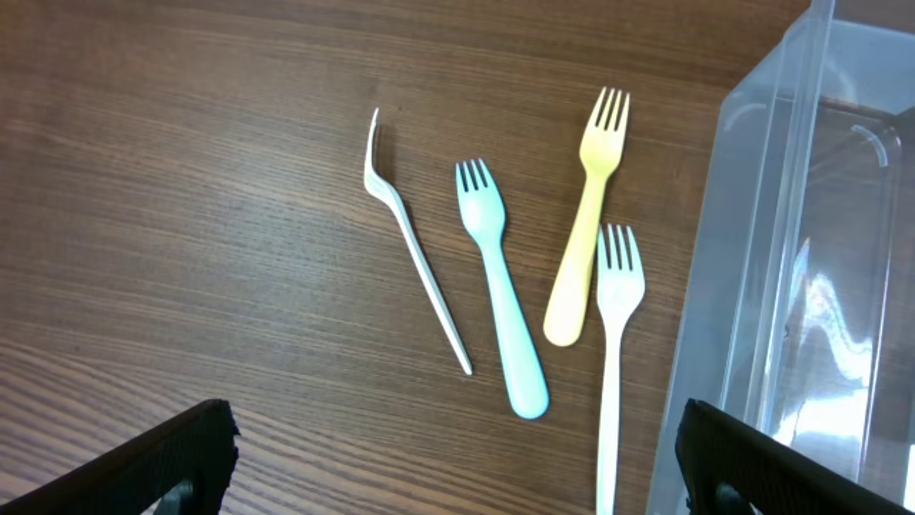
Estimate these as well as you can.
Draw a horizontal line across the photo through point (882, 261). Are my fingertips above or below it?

In the photo, the fingertips are below point (882, 261).

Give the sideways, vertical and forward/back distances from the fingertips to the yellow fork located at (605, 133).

It needs 91 mm to the right, 16 mm up and 221 mm forward.

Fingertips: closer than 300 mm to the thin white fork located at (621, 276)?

yes

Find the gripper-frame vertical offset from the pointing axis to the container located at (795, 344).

The TCP, moving up or down in the gripper frame to center on the container located at (795, 344), needs to go 91 mm down.

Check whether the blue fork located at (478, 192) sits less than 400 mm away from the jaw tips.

yes

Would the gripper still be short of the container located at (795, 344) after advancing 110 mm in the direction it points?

yes

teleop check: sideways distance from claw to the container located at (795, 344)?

Close to 198 mm to the right.

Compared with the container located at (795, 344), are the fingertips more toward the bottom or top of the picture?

The fingertips are closer to the bottom edge than the container located at (795, 344).

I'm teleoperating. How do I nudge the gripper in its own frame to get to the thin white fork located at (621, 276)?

Measured from the fingertips in the tool frame, the thin white fork located at (621, 276) lies 93 mm to the right, 54 mm down and 163 mm forward.

